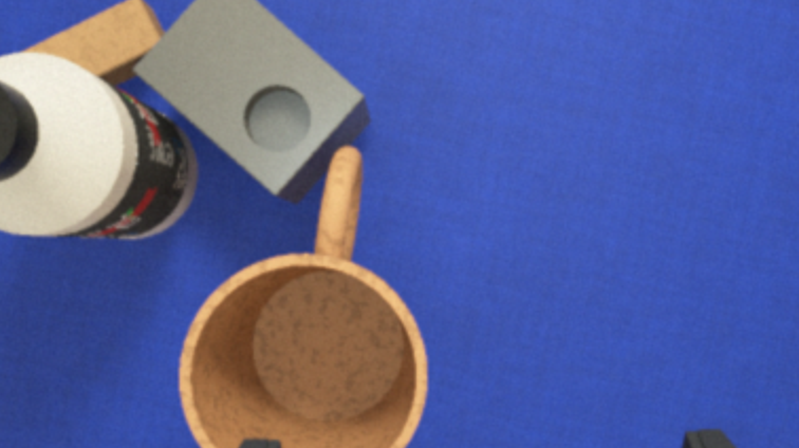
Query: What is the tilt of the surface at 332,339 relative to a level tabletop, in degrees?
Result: 0°
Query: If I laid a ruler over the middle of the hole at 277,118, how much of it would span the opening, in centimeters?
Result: 2.5 cm
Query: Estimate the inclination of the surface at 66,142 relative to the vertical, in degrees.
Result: 32°
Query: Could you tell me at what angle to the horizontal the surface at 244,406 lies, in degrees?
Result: 86°
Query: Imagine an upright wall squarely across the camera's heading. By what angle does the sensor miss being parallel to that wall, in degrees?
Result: 88°
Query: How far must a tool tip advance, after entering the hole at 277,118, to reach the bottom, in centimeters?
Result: 1.1 cm
